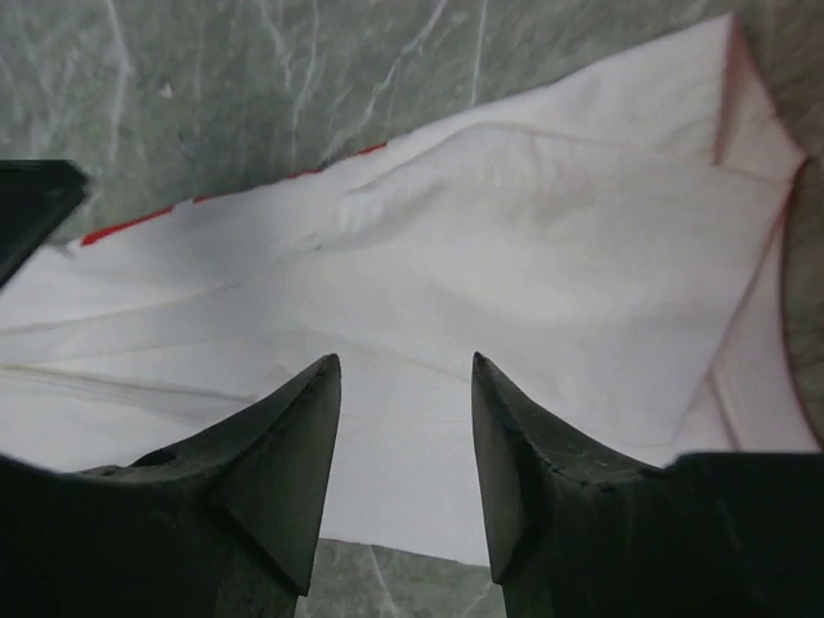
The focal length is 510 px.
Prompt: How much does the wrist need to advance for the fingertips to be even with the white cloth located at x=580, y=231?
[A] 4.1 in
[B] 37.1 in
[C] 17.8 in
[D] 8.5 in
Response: [A]

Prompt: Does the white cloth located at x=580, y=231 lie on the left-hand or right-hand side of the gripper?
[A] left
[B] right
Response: [B]

